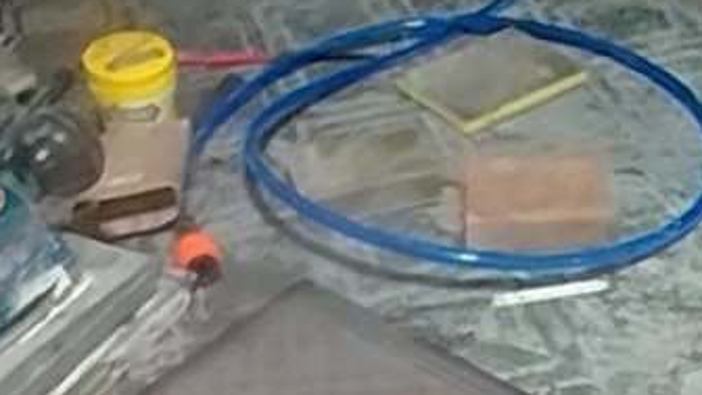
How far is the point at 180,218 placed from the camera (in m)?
0.812

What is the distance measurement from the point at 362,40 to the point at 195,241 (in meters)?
0.330

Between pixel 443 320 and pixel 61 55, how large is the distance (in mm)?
544

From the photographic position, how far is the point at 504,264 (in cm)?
72.8

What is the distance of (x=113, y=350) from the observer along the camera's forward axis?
2.340 feet

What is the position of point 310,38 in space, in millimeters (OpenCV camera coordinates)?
(-36, -143, 1069)

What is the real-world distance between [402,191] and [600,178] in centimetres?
13.5

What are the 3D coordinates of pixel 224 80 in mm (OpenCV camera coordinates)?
(-110, -101, 1030)

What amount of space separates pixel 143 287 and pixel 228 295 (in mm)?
58

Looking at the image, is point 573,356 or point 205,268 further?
point 205,268

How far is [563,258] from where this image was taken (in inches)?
28.73

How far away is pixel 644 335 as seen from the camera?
2.265 ft

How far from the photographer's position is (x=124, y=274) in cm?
70.4

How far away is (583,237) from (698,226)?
3.14 inches

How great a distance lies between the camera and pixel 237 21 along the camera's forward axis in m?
1.119

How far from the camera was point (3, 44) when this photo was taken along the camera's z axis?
3.553 feet

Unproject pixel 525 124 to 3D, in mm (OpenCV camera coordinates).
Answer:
(137, -57, 915)

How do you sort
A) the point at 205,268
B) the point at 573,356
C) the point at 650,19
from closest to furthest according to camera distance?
the point at 573,356 → the point at 205,268 → the point at 650,19

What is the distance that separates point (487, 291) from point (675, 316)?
0.117m

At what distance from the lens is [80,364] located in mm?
696

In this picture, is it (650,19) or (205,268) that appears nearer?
(205,268)

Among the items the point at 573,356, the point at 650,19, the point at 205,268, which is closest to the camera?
the point at 573,356
